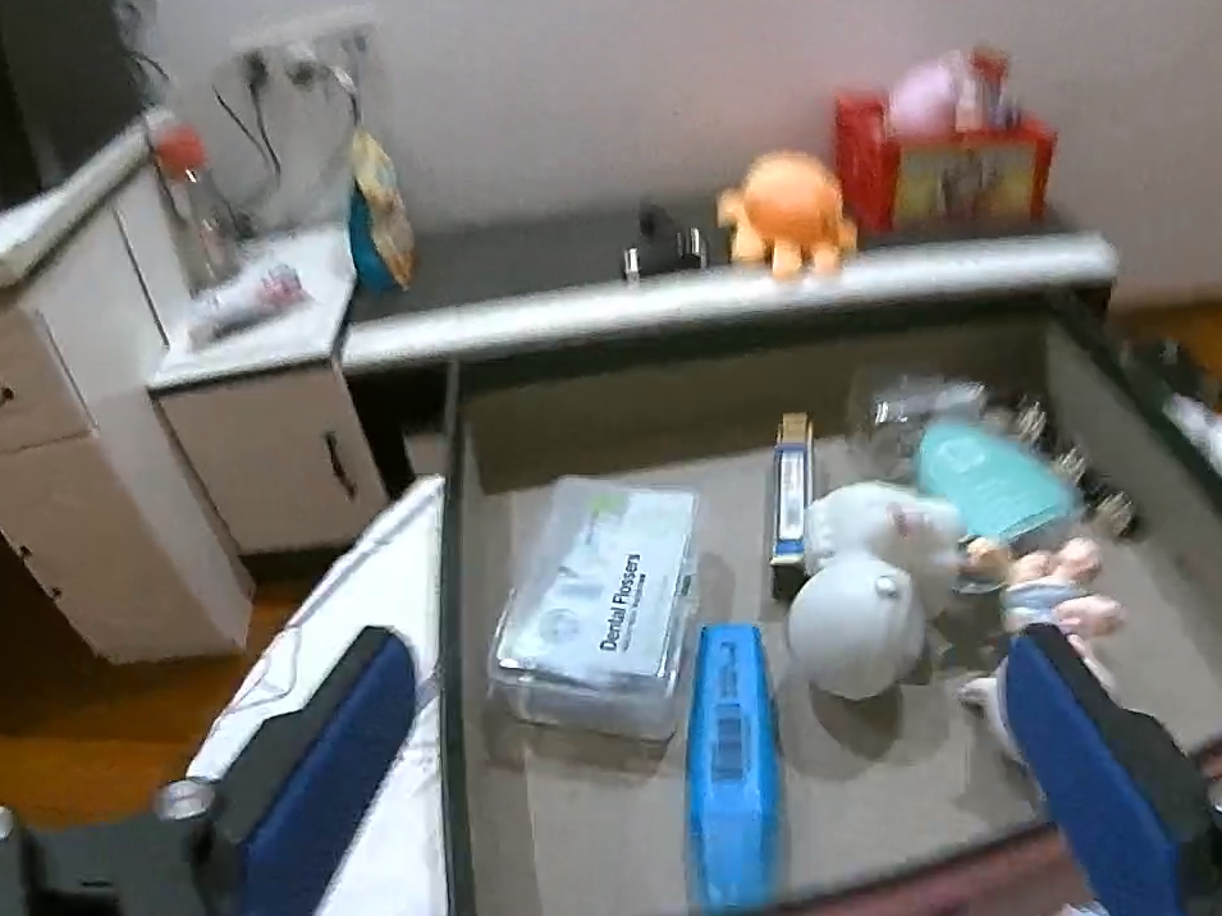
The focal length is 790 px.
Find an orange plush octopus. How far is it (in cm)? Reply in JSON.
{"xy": [787, 213], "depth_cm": 106.9}
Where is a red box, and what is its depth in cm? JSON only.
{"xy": [947, 161], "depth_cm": 115.0}
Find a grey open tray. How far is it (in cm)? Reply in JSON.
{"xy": [454, 596], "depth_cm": 23.1}
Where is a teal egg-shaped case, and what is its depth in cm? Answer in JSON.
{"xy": [992, 475], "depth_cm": 28.4}
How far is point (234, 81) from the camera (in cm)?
101.8
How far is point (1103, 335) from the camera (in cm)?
32.4
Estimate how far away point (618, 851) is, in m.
0.212
